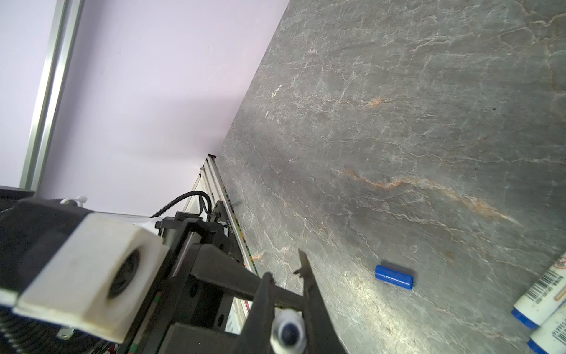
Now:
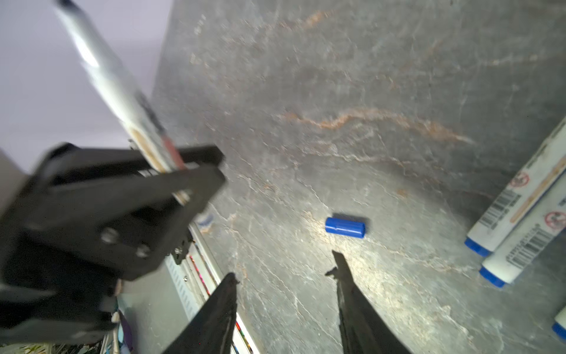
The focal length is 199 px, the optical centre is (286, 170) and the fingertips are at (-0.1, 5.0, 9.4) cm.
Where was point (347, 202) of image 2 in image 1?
[396, 255]
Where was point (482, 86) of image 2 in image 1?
[523, 177]
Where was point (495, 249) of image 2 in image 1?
[542, 323]
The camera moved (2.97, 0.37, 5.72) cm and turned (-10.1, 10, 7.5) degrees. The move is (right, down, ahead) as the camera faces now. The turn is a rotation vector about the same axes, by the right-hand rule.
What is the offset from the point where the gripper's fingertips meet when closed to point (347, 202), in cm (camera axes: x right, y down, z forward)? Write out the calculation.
Match in image 1: (396, 255)
Lens distortion: small
Without the rotation = (396, 255) rotated by (10.1, -10, -7.5) degrees = (357, 201)
Shift in x = 357 - 347 = 10 px
Pixels from centre = 357 - 286 = 71 px
Depth = (focal length * move right - pixels from centre * move ahead) / shift = (199 * 2.97 - 71 * 5.72) / 10 = (591.03 - 406.12) / 10 = 184.91 / 10 = 18.5 cm
Right of the camera ~ 5.6 cm
Down from the camera ~ 2.8 cm
From the fingertips = (right, down, depth) - fingertips = (5.6, 2.8, 18.5) - (-0.1, 5.0, 9.4) = (5.7, -2.2, 9.1) cm
Between the fingers? no
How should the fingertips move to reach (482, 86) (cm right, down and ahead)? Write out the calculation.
Match in image 1: (523, 177)
Lens distortion: small, but non-square pixels can throw off triangulation
Depth by eye ~ 13.4 cm
Right of the camera ~ 13.2 cm
Down from the camera ~ -5.3 cm
From the fingertips = (right, down, depth) - fingertips = (13.2, -5.3, 13.4) - (-0.1, 5.0, 9.4) = (13.3, -10.3, 4.0) cm
Between the fingers? no
